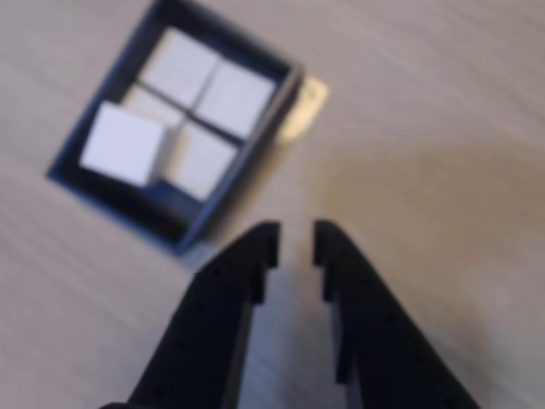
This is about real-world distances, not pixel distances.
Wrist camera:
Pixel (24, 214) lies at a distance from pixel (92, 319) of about 7.0 centimetres.
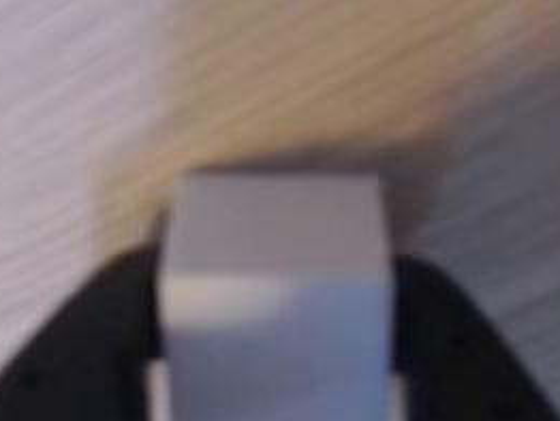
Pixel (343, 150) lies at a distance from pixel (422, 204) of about 1.3 centimetres.
